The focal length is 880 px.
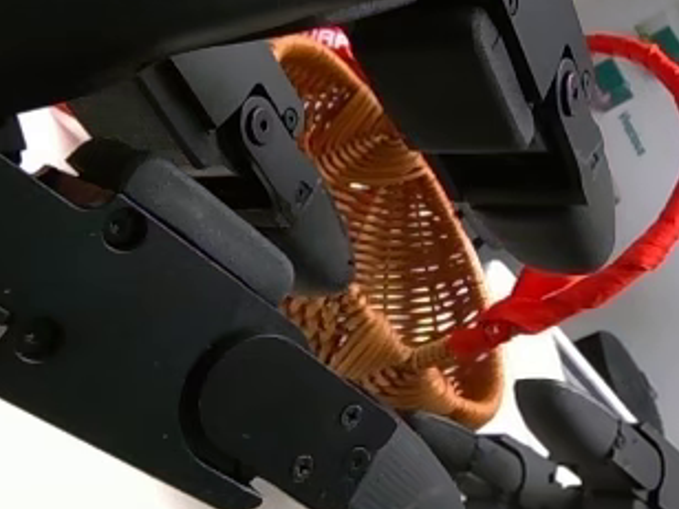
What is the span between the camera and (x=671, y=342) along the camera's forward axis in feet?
9.516

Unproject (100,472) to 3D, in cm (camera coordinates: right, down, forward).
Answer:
(-7.5, 6.9, 29.5)

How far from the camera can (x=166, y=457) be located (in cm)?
10.4

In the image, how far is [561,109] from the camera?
0.140 metres

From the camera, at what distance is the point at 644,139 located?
342.9 centimetres

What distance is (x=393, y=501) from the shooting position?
0.410 feet

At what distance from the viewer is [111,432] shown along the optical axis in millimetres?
101

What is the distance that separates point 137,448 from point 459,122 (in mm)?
71

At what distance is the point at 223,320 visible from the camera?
0.347 ft

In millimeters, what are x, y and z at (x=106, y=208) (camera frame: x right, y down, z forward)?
(-24, -5, 97)

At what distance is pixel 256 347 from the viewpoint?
0.106 metres

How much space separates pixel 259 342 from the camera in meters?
0.106

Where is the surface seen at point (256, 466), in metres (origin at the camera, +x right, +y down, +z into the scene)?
(-0.010, 0.026, 0.111)
